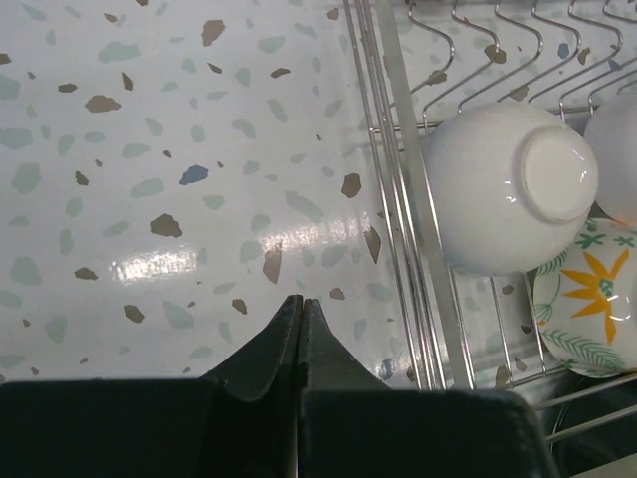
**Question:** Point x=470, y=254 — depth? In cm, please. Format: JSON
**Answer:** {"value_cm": 22.8}

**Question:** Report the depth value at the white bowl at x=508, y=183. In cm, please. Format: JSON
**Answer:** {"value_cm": 21.0}

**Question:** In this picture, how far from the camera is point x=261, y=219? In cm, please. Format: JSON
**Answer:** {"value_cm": 26.9}

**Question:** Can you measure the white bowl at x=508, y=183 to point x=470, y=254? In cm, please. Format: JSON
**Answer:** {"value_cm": 4.5}

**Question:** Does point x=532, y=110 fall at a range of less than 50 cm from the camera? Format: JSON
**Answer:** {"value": true}

